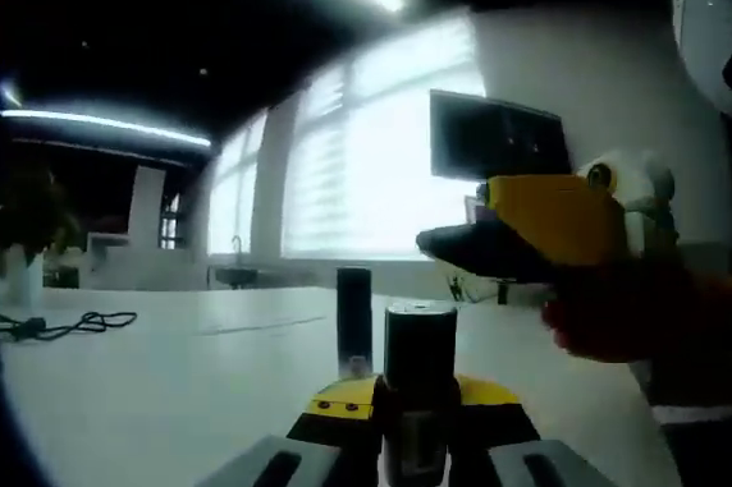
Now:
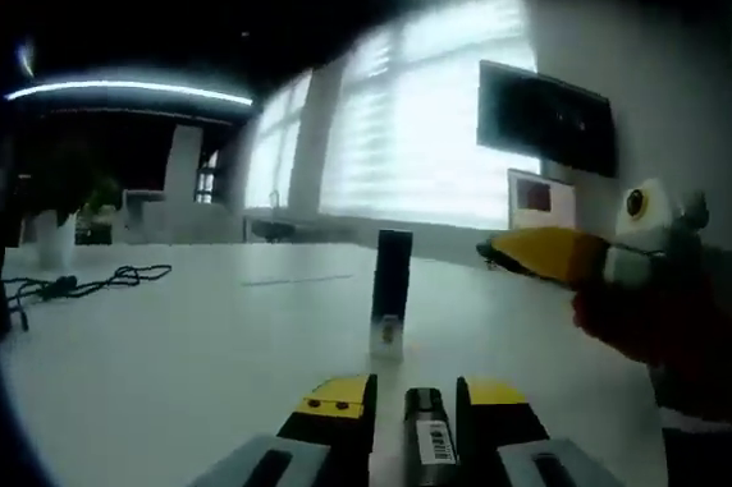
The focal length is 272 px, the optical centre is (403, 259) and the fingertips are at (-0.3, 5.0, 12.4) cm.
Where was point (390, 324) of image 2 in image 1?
[358, 364]
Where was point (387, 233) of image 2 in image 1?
[345, 271]
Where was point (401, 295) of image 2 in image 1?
[365, 332]
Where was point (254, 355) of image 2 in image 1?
[224, 402]
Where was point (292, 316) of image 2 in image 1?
[260, 360]
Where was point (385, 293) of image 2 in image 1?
[349, 331]
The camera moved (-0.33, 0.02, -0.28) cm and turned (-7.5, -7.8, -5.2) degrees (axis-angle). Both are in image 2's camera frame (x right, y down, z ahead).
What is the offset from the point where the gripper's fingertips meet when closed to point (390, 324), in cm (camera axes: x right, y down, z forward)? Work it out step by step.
Same point in image 1: (358, 364)
Lens distortion: small
With the camera's turn undone = (358, 364) rotated by (7.5, 7.8, 5.2) degrees = (389, 321)
Parallax in y = 321 - 324 = -3 px, too small to triangulate
Depth by eye ≈ 23.5 cm
Right of the camera = (x - centre x) · depth / focal length = (390 - 403) · 23.5 / 272 = -1.1 cm
Down from the camera = (y - centre y) · depth / focal length = (324 - 259) · 23.5 / 272 = 5.6 cm
Offset = (right, down, depth) - fingertips = (-1.1, 5.6, 23.5) - (-0.3, 5.0, 12.4) = (-0.8, 0.6, 11.1) cm
Between the fingers? no
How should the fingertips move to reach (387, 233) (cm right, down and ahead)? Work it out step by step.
Same point in image 1: (345, 271)
Lens distortion: small
With the camera's turn undone = (345, 271) rotated by (7.5, 7.8, 5.2) degrees = (383, 232)
Parallax in x = 383 - 387 = -4 px, too small to triangulate
Depth by eye ≈ 23.0 cm
Right of the camera = (x - centre x) · depth / focal length = (387 - 403) · 23.0 / 272 = -1.4 cm
Down from the camera = (y - centre y) · depth / focal length = (233 - 259) · 23.0 / 272 = -2.2 cm
Offset = (right, down, depth) - fingertips = (-1.4, -2.2, 23.0) - (-0.3, 5.0, 12.4) = (-1.1, -7.2, 10.6) cm
Between the fingers? no
